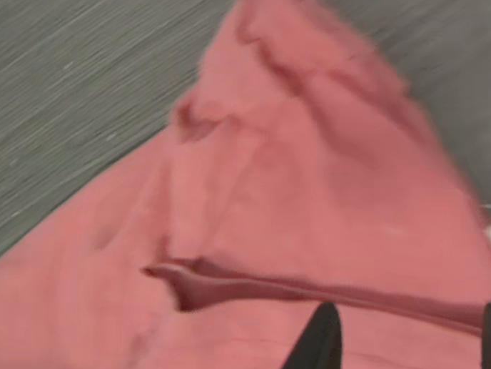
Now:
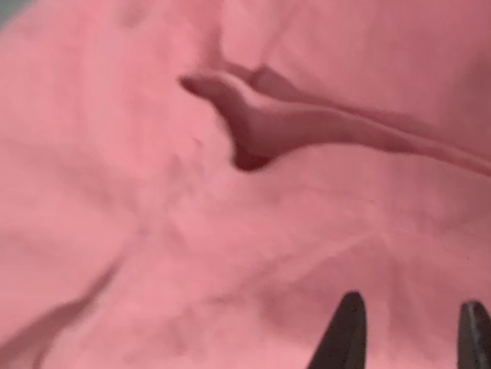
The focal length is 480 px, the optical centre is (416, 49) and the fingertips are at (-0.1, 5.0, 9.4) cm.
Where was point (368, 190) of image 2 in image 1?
[276, 334]
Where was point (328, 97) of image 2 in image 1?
[245, 272]
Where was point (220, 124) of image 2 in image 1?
[170, 292]
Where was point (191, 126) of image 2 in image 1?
[149, 302]
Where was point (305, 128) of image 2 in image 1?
[230, 294]
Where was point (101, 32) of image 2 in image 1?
[75, 257]
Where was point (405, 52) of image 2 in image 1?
[292, 234]
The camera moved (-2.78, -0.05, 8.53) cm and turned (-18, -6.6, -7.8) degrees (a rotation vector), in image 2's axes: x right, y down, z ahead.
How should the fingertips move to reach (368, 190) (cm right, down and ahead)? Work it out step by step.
In image 1: (276, 334)
Lens distortion: small, but non-square pixels can throw off triangulation
Depth by eye ≈ 12.3 cm
Right of the camera ≈ -1.2 cm
Down from the camera ≈ 3.4 cm
From the fingertips = (right, down, depth) - fingertips = (-1.2, 3.4, 12.3) - (-0.1, 5.0, 9.4) = (-1.1, -1.6, 2.9) cm
Between the fingers? no
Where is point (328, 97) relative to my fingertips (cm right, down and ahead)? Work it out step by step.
In image 1: (245, 272)
Lens distortion: small
Corrected for the turn = (245, 272) rotated by (18, 6.6, 7.8) degrees = (301, 85)
Disparity in x = 301 - 328 = -27 px
Pixels from centre = 301 - 416 = -115 px
Depth = (focal length × move right - pixels from centre × move ahead) / disparity = (480 × (-2.78) - (-115) × 8.53) / (-27) = (-1334.4 - (-980.95)) / (-27) = -353.45 / (-27) = 13.1 cm
Right of the camera = (x - centre x) × depth / focal length = (328 - 416) × 13.1 / 480 = -2.4 cm
Down from the camera = (y - centre y) × depth / focal length = (97 - 49) × 13.1 / 480 = 1.3 cm
From the fingertips = (right, down, depth) - fingertips = (-2.4, 1.3, 13.1) - (-0.1, 5.0, 9.4) = (-2.3, -3.7, 3.7) cm
Between the fingers? no
